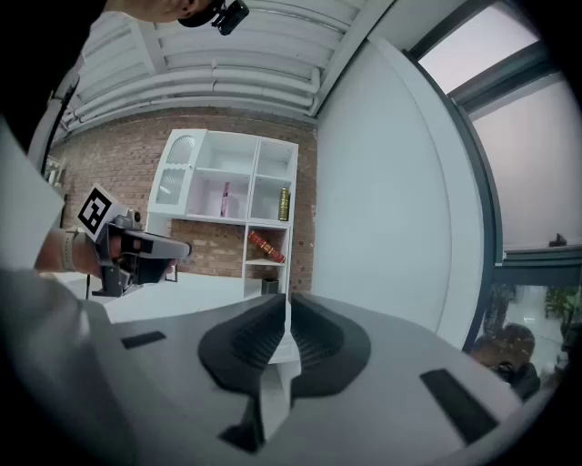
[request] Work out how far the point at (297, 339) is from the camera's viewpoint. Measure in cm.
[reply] Maybe 9.5 cm.
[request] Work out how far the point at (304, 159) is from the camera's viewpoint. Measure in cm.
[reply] Maybe 129.4 cm.
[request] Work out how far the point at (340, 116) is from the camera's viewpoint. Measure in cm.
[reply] Maybe 90.4 cm.
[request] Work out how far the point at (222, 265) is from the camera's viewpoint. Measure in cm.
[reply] Maybe 104.6 cm.
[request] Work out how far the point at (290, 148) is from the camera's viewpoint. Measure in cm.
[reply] Maybe 98.2 cm.
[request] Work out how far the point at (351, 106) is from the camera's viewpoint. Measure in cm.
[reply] Maybe 76.2 cm.
